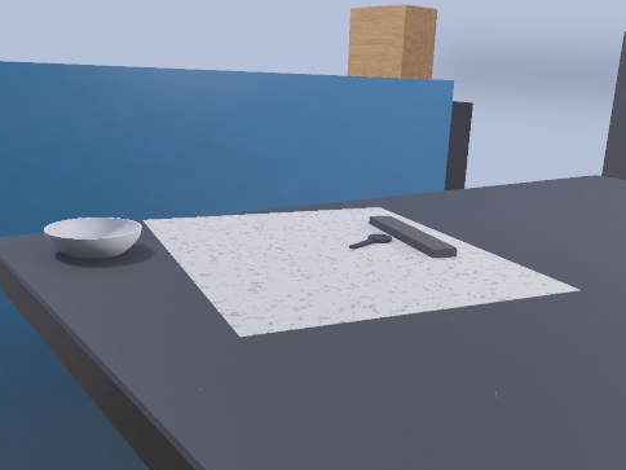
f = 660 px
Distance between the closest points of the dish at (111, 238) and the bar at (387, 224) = 225 mm
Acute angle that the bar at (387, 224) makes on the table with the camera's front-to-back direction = 21 degrees
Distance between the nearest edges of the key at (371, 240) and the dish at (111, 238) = 172 mm
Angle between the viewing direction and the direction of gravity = 76 degrees
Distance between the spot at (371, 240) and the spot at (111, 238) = 220 mm
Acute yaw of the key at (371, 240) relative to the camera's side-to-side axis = 41 degrees
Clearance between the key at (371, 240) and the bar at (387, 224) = 8 mm
